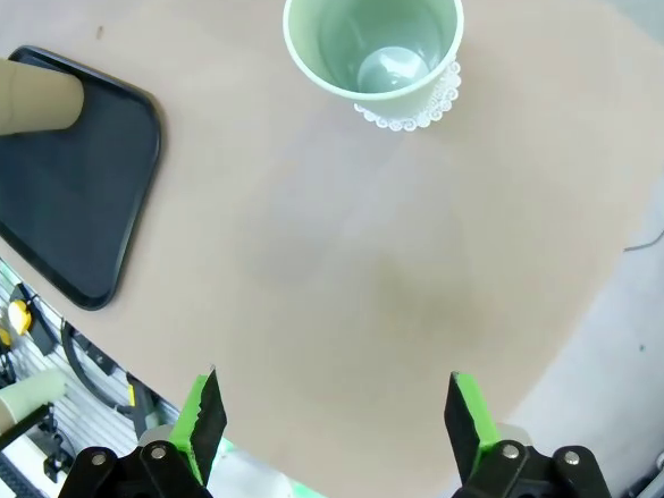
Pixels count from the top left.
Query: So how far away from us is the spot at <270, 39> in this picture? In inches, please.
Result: About 13.5 inches
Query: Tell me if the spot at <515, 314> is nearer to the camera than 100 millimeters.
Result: No
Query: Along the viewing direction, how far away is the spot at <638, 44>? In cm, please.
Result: About 26.9 centimeters
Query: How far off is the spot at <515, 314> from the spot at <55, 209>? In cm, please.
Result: About 52.6 centimeters
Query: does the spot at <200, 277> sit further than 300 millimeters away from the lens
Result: Yes
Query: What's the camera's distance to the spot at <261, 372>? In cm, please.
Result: About 40.7 centimeters
